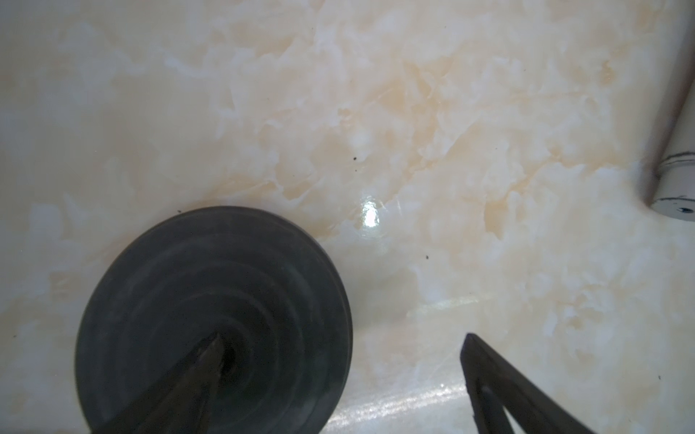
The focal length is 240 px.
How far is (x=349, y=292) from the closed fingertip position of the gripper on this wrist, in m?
0.029

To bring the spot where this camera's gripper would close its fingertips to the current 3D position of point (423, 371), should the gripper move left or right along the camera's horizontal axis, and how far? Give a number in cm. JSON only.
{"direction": "right", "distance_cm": 4.0}

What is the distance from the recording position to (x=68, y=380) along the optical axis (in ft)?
0.341

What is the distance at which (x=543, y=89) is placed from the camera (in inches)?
5.50

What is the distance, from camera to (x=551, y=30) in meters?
0.142

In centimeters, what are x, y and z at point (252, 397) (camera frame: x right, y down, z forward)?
(-3.7, 7.0, 9.7)

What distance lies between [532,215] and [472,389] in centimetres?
9.5

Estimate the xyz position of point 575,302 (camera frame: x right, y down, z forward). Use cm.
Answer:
(12.9, 4.8, 13.6)

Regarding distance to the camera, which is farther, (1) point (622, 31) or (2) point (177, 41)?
(1) point (622, 31)

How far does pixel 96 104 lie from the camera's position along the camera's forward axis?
110mm

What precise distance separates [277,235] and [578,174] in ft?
0.558

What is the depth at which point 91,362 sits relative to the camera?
9.4 centimetres

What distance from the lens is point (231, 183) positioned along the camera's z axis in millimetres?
116

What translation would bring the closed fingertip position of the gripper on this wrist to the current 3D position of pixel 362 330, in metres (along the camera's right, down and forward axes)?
(0.009, 0.005, 0.026)

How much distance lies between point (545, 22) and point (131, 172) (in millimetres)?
233

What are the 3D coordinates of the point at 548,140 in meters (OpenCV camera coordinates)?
(0.117, -0.038, 0.139)

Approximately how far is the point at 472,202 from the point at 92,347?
0.179 meters

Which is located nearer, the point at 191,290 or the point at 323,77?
the point at 191,290

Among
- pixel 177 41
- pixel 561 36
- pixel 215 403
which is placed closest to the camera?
pixel 215 403

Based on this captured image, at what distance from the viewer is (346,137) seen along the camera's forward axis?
12.4 centimetres

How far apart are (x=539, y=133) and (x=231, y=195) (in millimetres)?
170

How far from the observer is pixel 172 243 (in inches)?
3.86

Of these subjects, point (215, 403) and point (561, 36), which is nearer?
point (215, 403)

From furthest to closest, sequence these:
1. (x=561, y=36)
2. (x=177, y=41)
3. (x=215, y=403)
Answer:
(x=561, y=36) → (x=177, y=41) → (x=215, y=403)

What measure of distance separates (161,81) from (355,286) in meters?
0.130

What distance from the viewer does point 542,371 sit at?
132 millimetres

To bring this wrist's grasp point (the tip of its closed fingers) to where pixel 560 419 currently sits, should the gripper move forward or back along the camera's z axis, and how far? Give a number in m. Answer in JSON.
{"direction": "back", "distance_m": 0.037}
